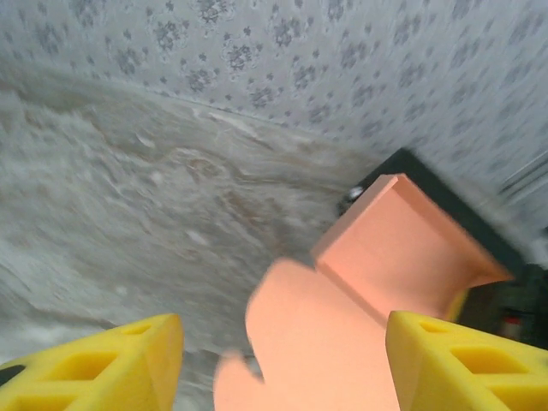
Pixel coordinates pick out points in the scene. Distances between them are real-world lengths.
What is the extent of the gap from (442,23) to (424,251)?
39.6 centimetres

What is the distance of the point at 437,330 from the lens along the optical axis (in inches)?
3.04

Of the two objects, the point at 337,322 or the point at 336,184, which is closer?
the point at 337,322

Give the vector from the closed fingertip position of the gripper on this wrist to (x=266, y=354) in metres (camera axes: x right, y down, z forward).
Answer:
(-0.009, 0.068, 0.141)

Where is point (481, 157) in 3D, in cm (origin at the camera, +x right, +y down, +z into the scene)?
(46.0, -11.1, 75.4)

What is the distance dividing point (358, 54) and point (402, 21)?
7.9cm

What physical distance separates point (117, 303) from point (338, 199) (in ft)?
1.235

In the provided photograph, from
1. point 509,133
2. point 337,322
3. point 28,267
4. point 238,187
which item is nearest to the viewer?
point 337,322

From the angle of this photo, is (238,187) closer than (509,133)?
Yes

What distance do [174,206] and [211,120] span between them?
193mm

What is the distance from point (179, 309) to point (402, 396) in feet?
1.168

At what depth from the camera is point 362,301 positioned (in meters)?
0.305

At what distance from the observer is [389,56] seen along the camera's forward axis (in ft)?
1.820

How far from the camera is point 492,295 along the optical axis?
0.270 metres

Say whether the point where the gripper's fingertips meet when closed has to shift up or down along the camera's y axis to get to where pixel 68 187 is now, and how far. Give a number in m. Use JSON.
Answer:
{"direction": "up", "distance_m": 0.058}

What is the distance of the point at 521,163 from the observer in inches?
30.42

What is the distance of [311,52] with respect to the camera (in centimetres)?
54.6

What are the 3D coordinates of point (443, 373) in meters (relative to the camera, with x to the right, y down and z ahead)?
(0.031, 0.031, 0.062)

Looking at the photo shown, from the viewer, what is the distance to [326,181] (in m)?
0.601

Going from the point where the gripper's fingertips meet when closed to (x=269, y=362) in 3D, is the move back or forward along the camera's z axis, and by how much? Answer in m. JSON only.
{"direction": "forward", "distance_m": 0.140}

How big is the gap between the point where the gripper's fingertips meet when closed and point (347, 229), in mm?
207

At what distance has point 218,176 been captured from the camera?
526mm

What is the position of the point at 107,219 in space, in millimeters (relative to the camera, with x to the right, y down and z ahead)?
(-219, 17, 428)

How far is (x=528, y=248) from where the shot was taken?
709 millimetres

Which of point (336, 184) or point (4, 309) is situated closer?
point (4, 309)

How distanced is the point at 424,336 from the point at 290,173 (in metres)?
0.518

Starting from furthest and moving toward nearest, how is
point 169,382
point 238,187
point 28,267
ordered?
1. point 238,187
2. point 28,267
3. point 169,382
